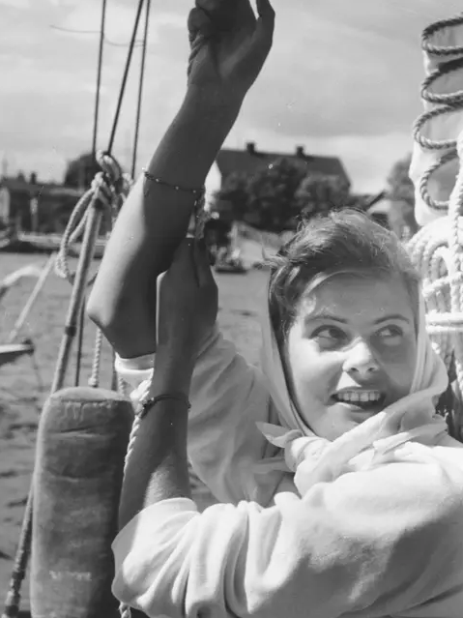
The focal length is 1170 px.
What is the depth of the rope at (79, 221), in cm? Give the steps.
Edge pixels: (118, 162), (61, 278)
Physical span ~ 35.0 cm
Span in pixels = sqrt((118 - 61)**2 + (278 - 162)**2) = 129 px
Depth = focal length * physical span / span in pixels = 1170 * 35.0 / 129 = 317.4 cm
